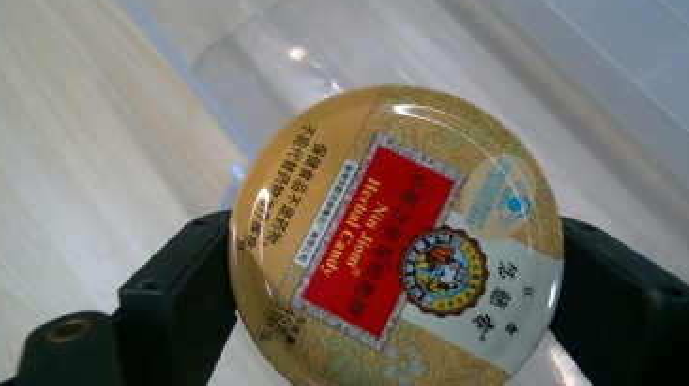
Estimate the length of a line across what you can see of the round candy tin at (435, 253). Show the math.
True span ~ 6.6 cm
Edge pixels: (231, 253), (561, 253)
Span in pixels = 561 - 231 = 330 px
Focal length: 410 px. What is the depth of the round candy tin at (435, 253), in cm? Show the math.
Distance from the camera = focal length * true span / span in pixels = 410 * 6.6 / 330 = 8.2 cm
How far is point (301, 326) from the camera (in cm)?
8.1
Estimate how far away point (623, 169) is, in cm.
25.6
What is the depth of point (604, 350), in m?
0.075
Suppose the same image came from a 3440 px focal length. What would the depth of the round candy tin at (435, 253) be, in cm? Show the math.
Distance from the camera = focal length * true span / span in pixels = 3440 * 6.6 / 330 = 68.8 cm
